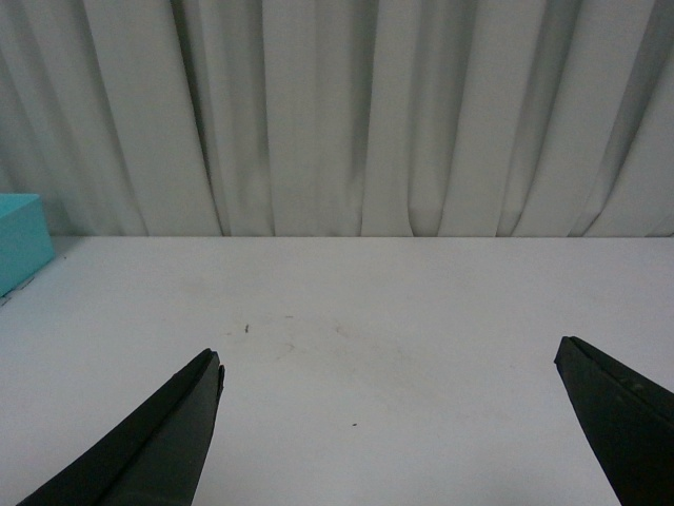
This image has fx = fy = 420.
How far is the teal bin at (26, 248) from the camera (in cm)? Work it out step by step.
Physical span ≈ 12.1 cm
Edge pixels: (27, 194), (27, 278)
Span in pixels = 278 - 194 = 84 px
Depth = focal length * physical span / span in pixels = 420 * 12.1 / 84 = 60.5 cm
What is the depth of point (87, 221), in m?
0.668
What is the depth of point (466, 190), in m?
0.619
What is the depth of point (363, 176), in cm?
61.7
